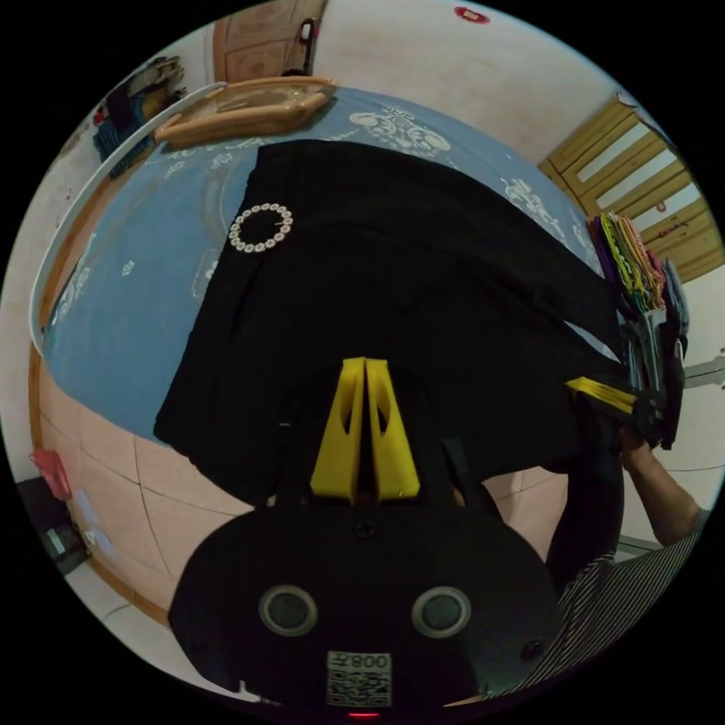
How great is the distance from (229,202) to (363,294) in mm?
244

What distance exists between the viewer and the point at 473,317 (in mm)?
228

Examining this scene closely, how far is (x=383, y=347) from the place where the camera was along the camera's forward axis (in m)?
0.204

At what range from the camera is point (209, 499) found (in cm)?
63.0

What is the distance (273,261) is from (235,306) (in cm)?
5.9

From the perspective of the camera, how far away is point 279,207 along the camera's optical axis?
0.192 meters

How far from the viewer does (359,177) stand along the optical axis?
215 millimetres

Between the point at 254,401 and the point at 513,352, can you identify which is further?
the point at 513,352

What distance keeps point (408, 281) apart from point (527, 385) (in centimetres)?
22.1

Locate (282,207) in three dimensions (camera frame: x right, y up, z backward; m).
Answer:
(-0.095, 0.186, -0.192)

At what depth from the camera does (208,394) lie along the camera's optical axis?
16.5 cm

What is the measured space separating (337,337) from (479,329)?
167 mm

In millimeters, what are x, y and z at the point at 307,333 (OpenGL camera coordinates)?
(-52, 33, -191)

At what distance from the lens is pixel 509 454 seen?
235mm

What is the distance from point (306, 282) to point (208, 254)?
0.462 feet

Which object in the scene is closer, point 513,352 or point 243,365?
point 243,365

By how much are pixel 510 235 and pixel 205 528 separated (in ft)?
4.488

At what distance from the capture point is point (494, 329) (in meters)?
0.236

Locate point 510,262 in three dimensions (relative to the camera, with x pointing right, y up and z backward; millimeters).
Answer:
(212, 154, -242)

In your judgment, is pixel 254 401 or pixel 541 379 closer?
pixel 254 401

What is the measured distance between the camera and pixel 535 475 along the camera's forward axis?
903mm
